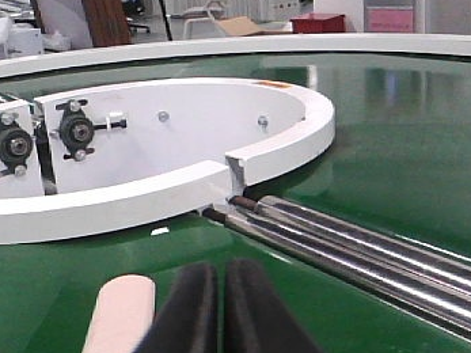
<question>How would the gripper need to translate, in its own coordinates, for its tips to touch the slim pale pink-beige plastic broom located at (111, 346) (centimeters)? Format: JSON Count right and up and forward as positive.</question>
<answer>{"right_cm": -5.5, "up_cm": -16.8, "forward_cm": 20.3}</answer>
